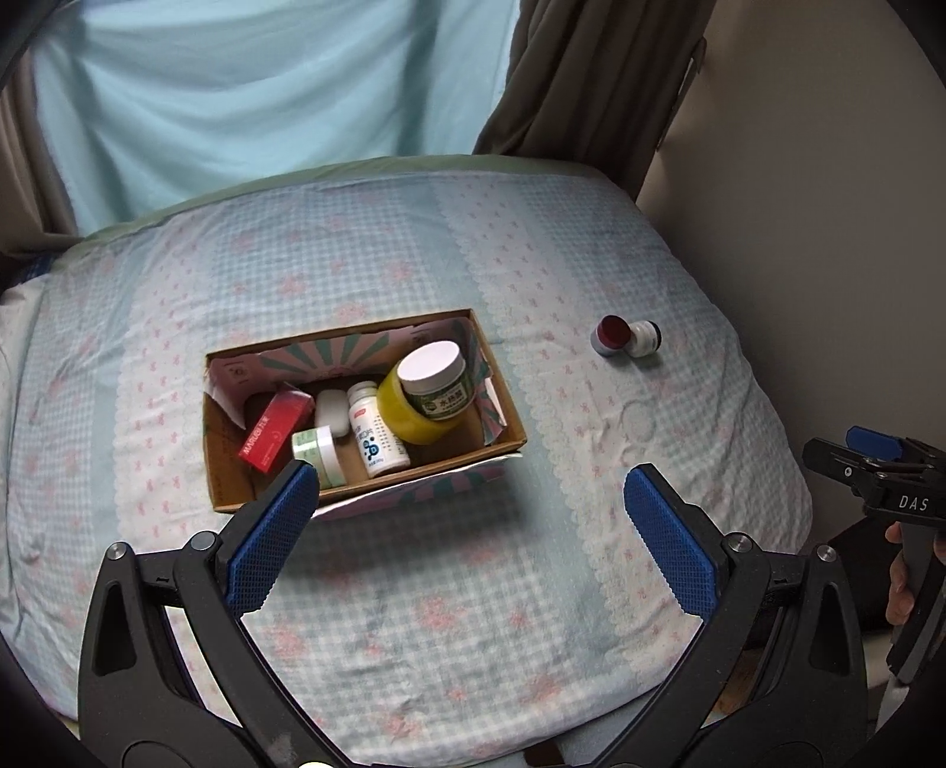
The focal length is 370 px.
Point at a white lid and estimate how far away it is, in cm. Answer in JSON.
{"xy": [435, 364], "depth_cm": 38.0}
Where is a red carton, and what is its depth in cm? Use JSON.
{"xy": [290, 406], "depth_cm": 39.3}
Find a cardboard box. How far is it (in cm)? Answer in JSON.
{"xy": [241, 377], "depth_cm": 38.5}
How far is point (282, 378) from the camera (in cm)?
41.2
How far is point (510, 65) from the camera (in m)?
0.661
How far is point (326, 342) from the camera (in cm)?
39.1
